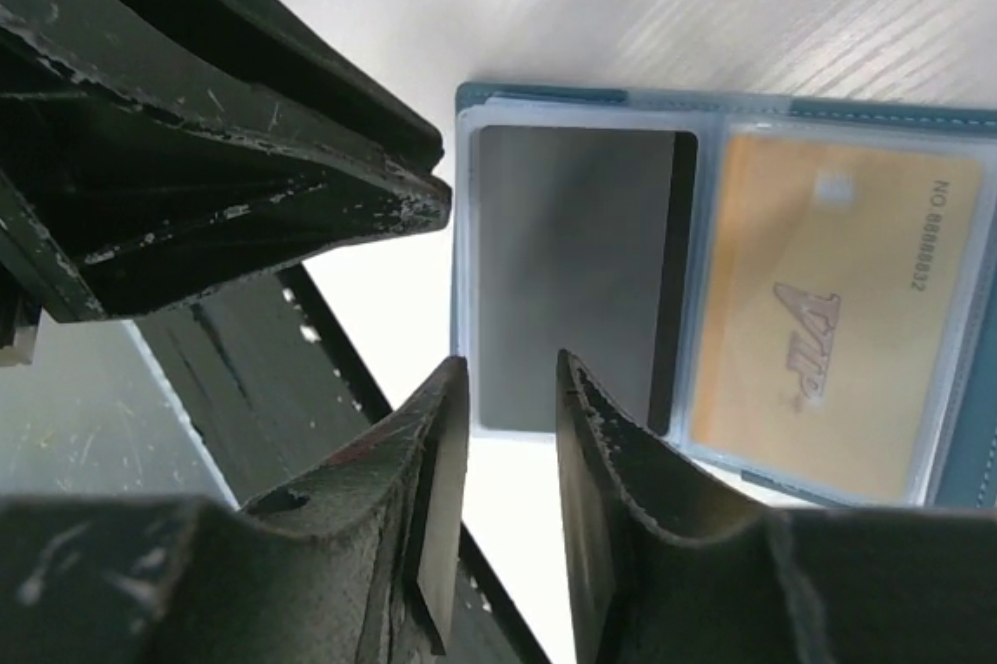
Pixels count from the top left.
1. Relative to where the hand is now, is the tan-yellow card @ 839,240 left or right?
Right, no doubt.
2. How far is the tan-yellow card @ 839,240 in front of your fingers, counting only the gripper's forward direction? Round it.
About 0.03 m along the axis.
